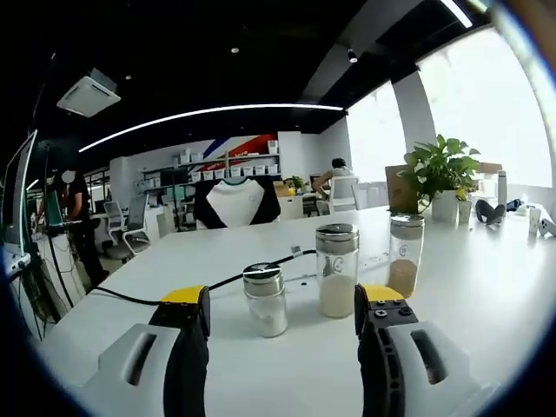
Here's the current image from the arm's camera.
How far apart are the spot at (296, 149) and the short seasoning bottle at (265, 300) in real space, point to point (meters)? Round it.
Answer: About 5.08 meters apart.
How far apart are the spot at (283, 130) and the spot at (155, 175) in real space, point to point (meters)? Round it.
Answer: About 3.98 meters apart.
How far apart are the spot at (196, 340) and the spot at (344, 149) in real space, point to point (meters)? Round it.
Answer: About 4.56 meters apart.
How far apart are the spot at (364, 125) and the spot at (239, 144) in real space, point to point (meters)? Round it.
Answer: About 3.28 meters apart.
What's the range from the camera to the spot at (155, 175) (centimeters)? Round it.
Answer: Maybe 425 centimeters.
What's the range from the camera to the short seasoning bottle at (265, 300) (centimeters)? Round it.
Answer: Close to 17 centimeters.
